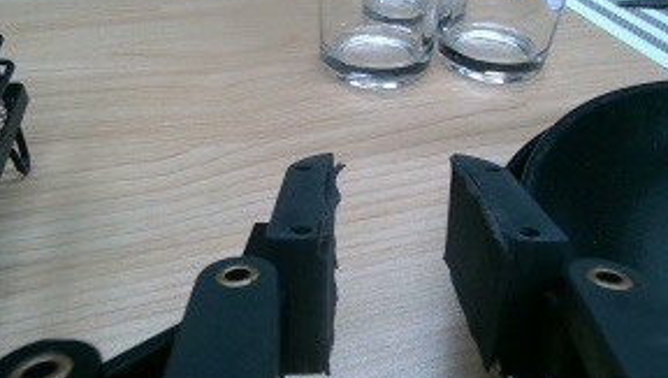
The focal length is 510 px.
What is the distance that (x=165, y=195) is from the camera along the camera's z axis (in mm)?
184

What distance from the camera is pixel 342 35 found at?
0.760 ft

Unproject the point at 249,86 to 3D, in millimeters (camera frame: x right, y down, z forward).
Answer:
(-41, -49, 243)

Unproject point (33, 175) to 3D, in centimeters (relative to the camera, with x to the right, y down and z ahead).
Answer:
(-11.3, -0.5, 19.0)

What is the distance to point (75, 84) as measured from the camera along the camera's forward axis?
24.0 centimetres

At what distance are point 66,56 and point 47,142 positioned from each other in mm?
77

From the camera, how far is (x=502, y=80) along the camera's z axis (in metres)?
0.25

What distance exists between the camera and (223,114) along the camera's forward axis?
0.22 metres

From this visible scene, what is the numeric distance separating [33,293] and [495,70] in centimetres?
21.4

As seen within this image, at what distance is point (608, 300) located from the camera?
0.06m

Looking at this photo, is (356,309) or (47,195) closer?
(356,309)

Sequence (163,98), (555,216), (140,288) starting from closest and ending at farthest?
1. (555,216)
2. (140,288)
3. (163,98)

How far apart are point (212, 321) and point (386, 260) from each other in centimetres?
10.9

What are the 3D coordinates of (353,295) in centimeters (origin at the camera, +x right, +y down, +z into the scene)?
(0.6, 3.2, 15.4)

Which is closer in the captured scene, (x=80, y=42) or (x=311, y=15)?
(x=80, y=42)

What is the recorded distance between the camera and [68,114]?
22.1 centimetres

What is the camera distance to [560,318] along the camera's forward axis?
0.234ft

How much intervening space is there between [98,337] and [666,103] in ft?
0.67

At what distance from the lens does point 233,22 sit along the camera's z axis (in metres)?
0.30

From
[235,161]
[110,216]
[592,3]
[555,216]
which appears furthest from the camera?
[592,3]

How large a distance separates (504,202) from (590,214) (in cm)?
8.7

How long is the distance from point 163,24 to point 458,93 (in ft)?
0.57

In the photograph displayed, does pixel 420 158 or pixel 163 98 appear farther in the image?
pixel 163 98
